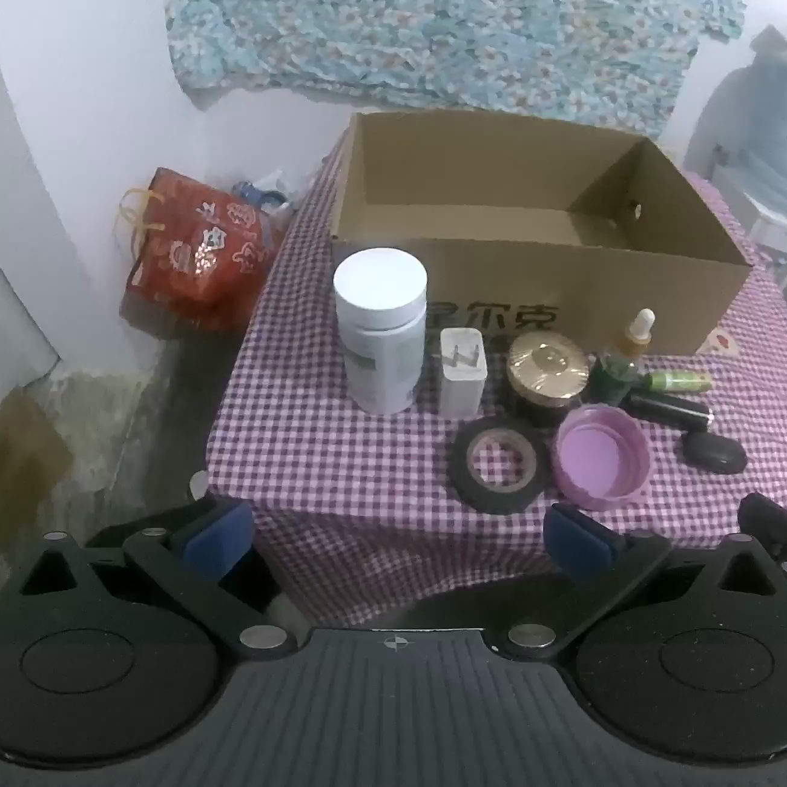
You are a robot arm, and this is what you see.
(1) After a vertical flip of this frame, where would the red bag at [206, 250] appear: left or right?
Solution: Left.
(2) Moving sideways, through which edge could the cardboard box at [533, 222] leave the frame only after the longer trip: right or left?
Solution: Left.
